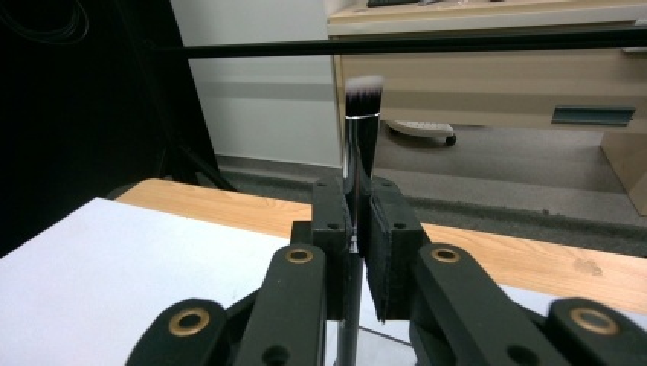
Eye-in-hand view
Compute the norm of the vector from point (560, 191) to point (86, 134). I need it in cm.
190.1 cm
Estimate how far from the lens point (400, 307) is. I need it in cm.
8.3 cm
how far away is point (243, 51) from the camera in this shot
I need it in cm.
110.5 cm
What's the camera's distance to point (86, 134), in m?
1.234 m
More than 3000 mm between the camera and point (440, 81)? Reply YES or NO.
NO
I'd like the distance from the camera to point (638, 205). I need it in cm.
124.5 cm
